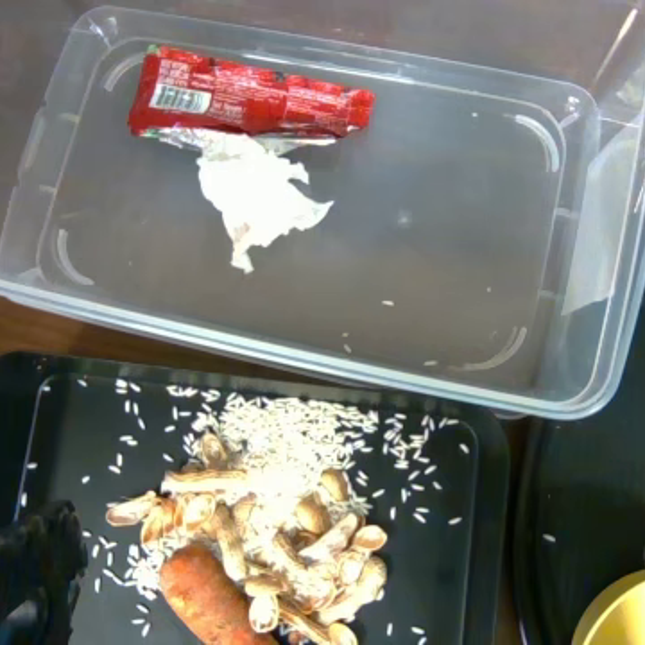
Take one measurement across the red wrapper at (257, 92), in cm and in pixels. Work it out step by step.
True span ≈ 13.8 cm
Edge pixels: (139, 91), (372, 93)
Apparent span = sqrt((372 - 139)^2 + (93 - 91)^2) = 233 px
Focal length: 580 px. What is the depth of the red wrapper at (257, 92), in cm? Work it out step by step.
Distance = focal length * true span / apparent span = 580 * 13.8 / 233 = 34.4 cm
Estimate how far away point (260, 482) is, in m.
0.312
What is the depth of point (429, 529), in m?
0.305
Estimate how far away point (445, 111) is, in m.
0.336
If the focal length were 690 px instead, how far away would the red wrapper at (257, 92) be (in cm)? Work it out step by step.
Distance = focal length * true span / apparent span = 690 * 13.8 / 233 = 40.9 cm
